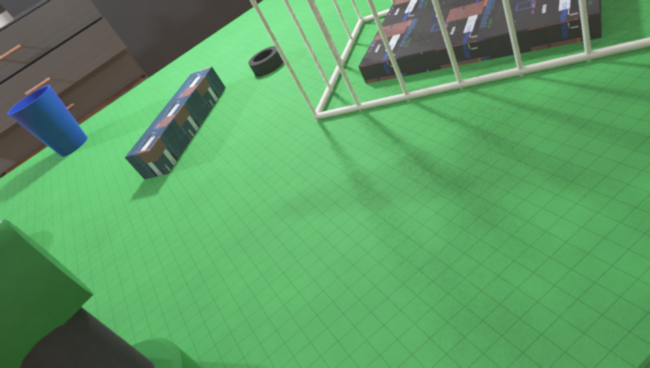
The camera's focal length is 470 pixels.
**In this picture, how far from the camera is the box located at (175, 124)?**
About 58.6 centimetres.

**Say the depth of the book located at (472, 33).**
About 44.4 centimetres.

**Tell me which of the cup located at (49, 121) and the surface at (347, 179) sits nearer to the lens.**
The surface at (347, 179).

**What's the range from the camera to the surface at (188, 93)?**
About 62.5 centimetres.

